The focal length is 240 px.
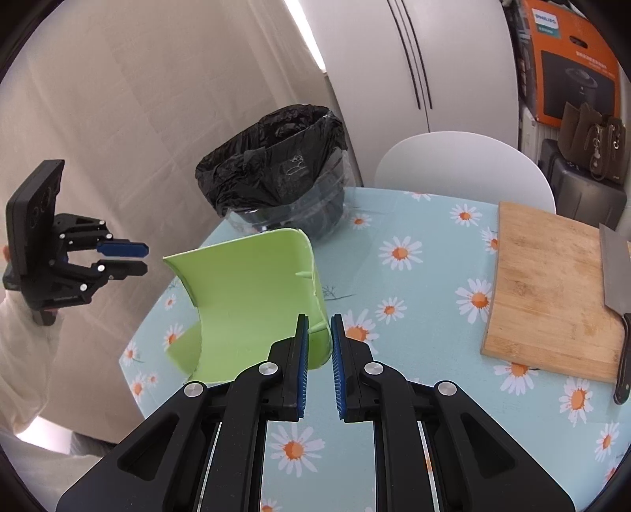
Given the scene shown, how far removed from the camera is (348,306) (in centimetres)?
30.6

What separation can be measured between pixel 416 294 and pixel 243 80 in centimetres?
93.1

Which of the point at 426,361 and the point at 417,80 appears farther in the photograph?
the point at 417,80

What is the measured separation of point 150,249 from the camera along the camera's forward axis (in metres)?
0.61

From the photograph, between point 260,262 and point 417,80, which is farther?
point 417,80

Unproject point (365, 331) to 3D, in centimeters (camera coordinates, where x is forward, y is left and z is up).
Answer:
(27.5, -6.1, -8.3)

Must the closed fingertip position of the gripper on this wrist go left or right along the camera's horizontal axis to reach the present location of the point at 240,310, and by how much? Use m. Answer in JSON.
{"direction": "left", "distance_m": 0.042}

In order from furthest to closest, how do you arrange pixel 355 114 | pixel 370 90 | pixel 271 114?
1. pixel 355 114
2. pixel 370 90
3. pixel 271 114

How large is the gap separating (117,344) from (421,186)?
37.16 inches

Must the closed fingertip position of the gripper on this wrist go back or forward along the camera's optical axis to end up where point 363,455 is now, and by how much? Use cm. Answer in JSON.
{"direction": "forward", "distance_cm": 5.3}

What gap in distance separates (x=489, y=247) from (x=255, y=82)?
0.96 m

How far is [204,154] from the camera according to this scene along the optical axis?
0.69 metres

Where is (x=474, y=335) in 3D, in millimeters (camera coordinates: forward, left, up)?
(219, -178, -82)

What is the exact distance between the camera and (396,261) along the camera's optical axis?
324 millimetres

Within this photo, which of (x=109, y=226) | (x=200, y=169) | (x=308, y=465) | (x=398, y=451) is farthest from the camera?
(x=109, y=226)

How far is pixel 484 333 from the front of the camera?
214 millimetres

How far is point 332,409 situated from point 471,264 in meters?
0.25

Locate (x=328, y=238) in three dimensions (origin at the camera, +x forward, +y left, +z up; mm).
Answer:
(402, -23, 38)

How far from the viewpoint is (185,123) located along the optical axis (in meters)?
0.60

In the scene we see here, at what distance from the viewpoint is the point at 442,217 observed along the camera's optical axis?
34.3 centimetres

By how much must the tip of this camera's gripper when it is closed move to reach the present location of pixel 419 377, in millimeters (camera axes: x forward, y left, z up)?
(87, -108, -85)

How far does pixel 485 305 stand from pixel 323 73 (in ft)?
4.47

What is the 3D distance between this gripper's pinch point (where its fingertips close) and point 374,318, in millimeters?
172

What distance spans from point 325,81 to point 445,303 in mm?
1332

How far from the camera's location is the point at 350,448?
0.19m

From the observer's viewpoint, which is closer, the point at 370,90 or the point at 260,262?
the point at 260,262

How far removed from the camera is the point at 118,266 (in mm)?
175
